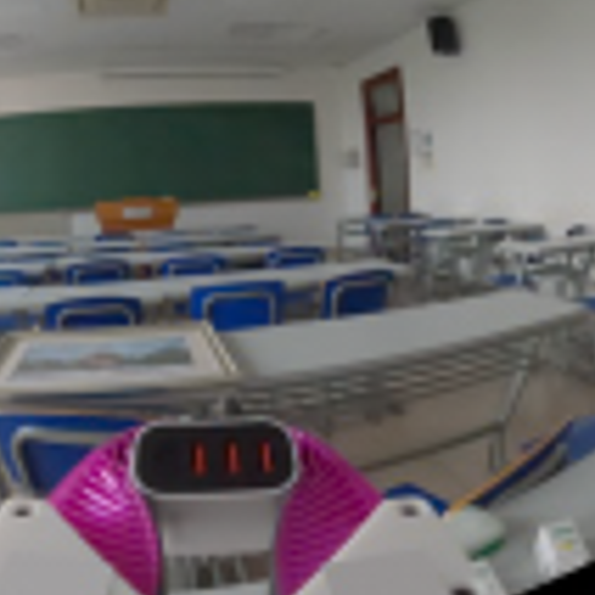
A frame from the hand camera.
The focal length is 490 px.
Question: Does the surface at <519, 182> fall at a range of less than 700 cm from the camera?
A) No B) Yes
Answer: B)

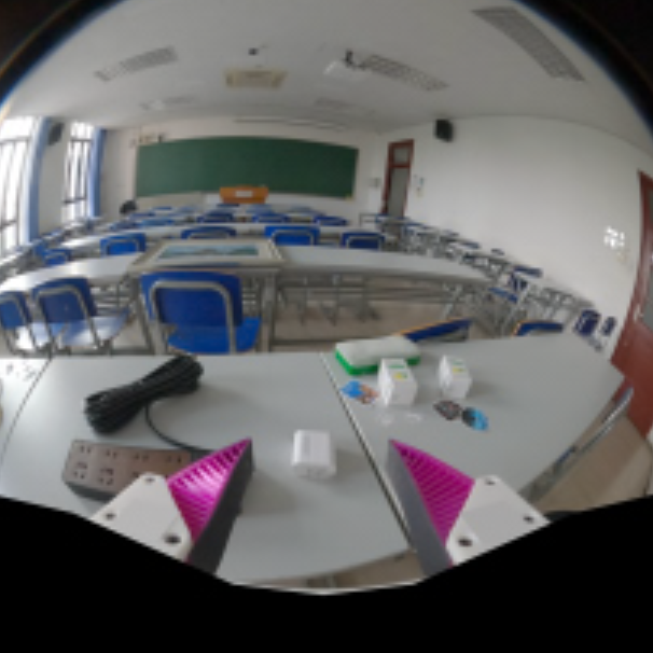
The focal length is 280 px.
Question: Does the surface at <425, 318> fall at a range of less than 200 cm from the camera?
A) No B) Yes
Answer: A)

